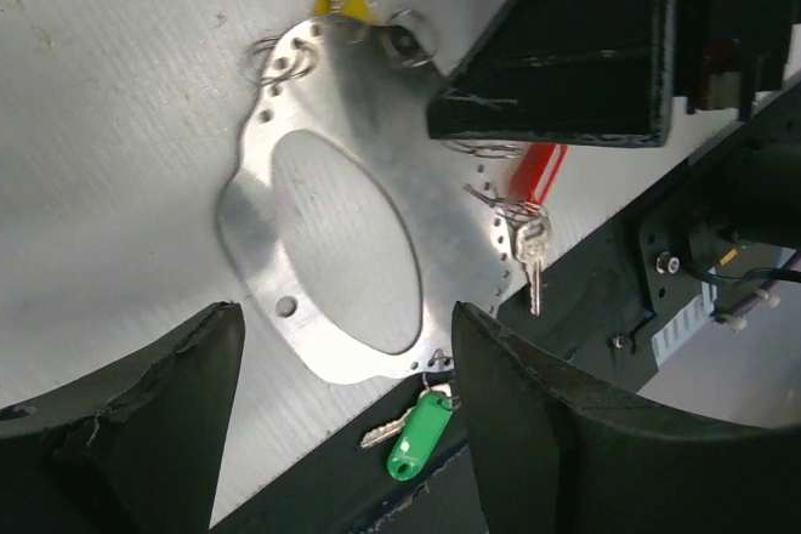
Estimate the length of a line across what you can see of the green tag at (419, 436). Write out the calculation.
Real size ~ 4.7 cm
Endpoints: (396, 480), (441, 395)
Size in pixels = sqrt((441 - 396)**2 + (480 - 395)**2) = 96 px
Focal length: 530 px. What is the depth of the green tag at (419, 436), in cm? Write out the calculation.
Depth = focal length * real size / size in pixels = 530 * 4.7 / 96 = 25.9 cm
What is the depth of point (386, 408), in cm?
24.9
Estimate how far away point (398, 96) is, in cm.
21.5
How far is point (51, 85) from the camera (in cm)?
16.2
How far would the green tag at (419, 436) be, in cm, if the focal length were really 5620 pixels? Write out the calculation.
Depth = focal length * real size / size in pixels = 5620 * 4.7 / 96 = 275.1 cm
